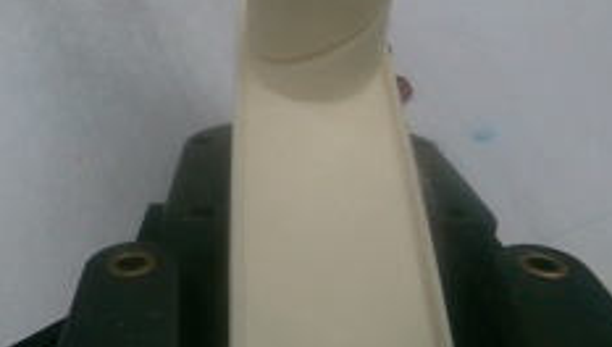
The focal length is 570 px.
Please verify whether the lens is less than 40 millimetres from the point at (158, 329). Write 1 for yes and 0 for no.
Answer:
0
What is the distance between the camera and the point at (153, 324) in mm?
Answer:
61 millimetres.
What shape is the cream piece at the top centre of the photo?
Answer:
Rounded, like a cylinder
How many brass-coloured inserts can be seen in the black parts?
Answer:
Two
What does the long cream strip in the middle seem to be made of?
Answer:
It seems to be made of plastic.
